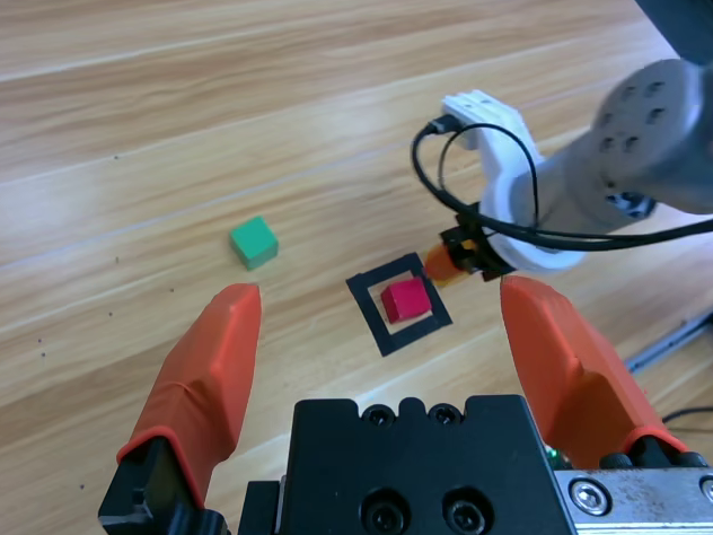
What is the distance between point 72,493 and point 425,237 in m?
0.473

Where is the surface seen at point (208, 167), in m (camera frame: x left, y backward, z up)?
(0.187, -0.560, 0.126)

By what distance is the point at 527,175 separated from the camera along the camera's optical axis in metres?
0.341

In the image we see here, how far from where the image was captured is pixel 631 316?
607 millimetres

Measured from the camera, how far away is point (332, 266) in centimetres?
54.6

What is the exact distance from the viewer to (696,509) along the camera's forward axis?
66 millimetres

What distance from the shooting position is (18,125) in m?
0.531

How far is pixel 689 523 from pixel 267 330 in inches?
18.30

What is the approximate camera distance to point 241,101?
1.985ft

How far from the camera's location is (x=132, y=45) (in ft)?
1.977

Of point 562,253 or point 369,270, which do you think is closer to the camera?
point 562,253

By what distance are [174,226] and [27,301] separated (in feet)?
0.555

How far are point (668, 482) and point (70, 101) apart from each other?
682 millimetres

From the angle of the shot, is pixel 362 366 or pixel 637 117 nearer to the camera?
pixel 637 117

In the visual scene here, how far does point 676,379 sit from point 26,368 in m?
0.771

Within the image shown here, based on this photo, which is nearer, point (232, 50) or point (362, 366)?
point (362, 366)

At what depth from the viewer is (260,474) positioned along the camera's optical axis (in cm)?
44.9

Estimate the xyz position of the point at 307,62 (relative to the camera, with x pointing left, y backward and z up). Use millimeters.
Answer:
(72, -651, 301)

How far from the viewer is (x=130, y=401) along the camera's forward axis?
0.449 meters

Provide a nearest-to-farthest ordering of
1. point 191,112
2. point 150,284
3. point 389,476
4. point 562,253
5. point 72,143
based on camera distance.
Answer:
point 389,476, point 562,253, point 150,284, point 72,143, point 191,112

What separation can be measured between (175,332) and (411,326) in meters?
0.270

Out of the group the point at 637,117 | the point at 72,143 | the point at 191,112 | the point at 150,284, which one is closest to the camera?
the point at 637,117

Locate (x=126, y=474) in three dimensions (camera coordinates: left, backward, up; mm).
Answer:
(39, -74, -35)
